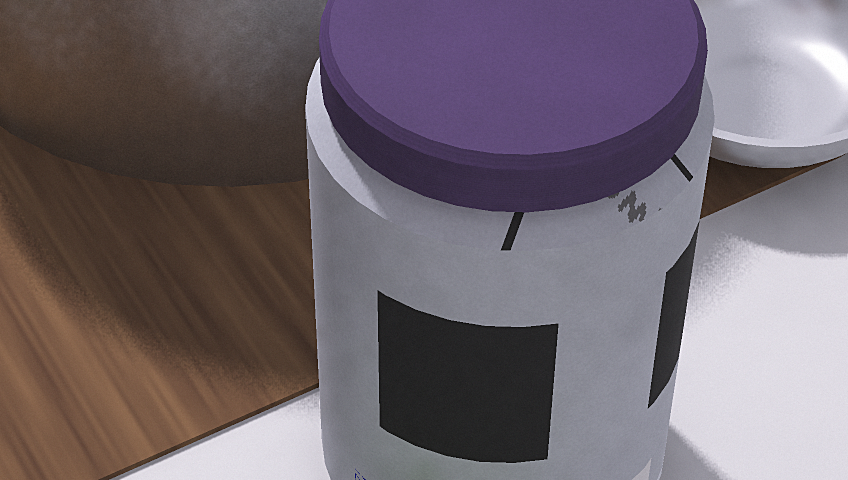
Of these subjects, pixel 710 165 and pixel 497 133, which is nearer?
pixel 497 133

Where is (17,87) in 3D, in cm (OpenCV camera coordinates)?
(-10.9, -4.1, 54.7)

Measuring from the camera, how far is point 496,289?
388 mm

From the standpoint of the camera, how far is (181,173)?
0.548 metres

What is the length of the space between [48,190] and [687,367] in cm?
17.8

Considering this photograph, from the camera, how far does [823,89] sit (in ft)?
1.882

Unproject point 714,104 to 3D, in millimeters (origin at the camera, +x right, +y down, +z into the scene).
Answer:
(81, -38, 569)

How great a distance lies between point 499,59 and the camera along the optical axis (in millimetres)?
387

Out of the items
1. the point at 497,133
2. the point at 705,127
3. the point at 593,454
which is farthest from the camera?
the point at 593,454

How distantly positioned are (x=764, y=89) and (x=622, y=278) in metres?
0.195

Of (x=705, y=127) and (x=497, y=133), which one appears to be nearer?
(x=497, y=133)

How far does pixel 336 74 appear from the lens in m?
0.384

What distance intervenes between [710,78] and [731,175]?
35 millimetres

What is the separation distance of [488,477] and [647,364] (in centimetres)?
4.2

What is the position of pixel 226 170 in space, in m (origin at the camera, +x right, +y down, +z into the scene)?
(-0.053, -0.019, 0.546)

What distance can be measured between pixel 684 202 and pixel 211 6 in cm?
15.8

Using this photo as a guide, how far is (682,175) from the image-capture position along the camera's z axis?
1.285 ft

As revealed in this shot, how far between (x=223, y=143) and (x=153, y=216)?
0.028 metres

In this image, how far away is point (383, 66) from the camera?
1.263 ft

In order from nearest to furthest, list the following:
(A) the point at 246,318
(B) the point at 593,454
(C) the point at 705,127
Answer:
(C) the point at 705,127
(B) the point at 593,454
(A) the point at 246,318

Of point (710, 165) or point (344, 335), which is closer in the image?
point (344, 335)

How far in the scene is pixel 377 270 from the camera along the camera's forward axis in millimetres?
398

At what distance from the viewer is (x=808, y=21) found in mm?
586
